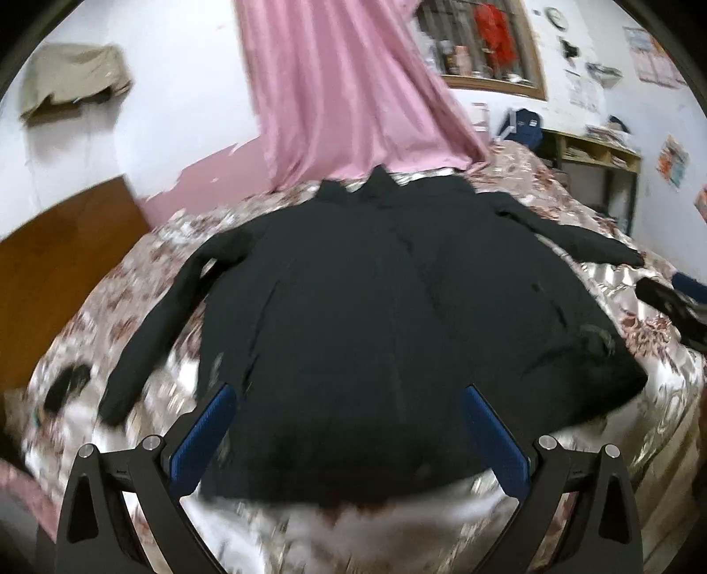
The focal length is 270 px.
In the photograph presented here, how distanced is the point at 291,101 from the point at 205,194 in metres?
0.704

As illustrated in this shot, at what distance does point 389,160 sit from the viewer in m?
1.181

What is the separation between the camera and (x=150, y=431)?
246 millimetres

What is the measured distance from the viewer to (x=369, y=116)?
1073 millimetres

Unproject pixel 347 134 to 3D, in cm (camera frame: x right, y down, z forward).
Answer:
(-0.8, -85.6, 114.4)

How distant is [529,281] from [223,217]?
1.157 metres

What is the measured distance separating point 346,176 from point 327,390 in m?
1.278

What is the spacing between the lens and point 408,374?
23.4 cm

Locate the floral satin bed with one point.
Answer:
(619, 318)

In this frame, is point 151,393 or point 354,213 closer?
point 151,393

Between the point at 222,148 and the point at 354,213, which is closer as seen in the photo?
the point at 354,213

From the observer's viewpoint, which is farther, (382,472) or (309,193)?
(309,193)

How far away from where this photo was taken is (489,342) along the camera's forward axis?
0.232 metres

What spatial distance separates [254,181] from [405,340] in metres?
1.350

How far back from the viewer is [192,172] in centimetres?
120.1

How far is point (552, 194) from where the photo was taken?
2.442 feet

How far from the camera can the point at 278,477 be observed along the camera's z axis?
0.201 m

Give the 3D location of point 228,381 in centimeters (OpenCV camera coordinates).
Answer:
(-12.4, 7.6, 25.7)
